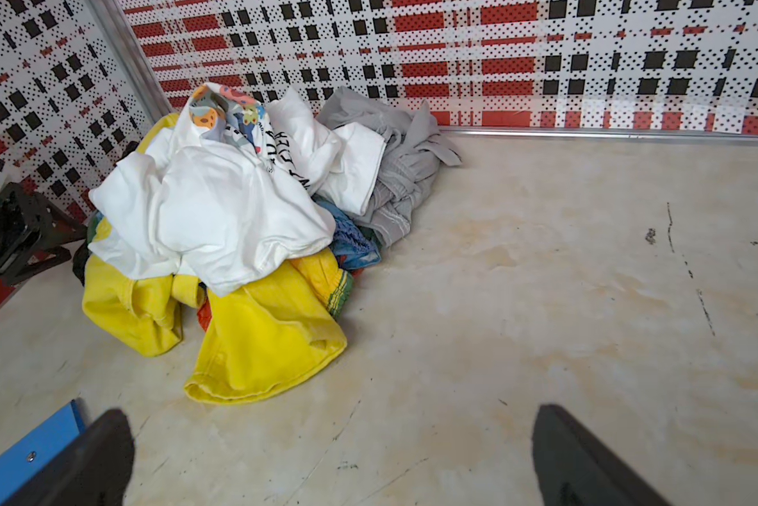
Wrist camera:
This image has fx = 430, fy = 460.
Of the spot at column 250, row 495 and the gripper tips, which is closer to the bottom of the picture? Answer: The spot at column 250, row 495 is closer to the bottom edge than the gripper tips.
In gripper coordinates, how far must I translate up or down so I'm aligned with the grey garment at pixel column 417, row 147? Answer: Shift 9.7 cm down.
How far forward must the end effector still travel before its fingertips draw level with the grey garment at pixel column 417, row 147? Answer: Around 40.8 cm forward.
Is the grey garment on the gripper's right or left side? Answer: Easy: right.
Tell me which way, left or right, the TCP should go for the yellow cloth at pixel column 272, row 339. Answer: Confirmed: left.
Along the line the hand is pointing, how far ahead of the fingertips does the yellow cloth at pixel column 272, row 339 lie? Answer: That'd be 23.8 cm.
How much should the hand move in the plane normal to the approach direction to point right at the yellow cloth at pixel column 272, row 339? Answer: Shift 5.5 cm left and 20.8 cm down.
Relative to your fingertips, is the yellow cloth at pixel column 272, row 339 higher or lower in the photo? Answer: In the photo, the yellow cloth at pixel column 272, row 339 appears higher than the fingertips.
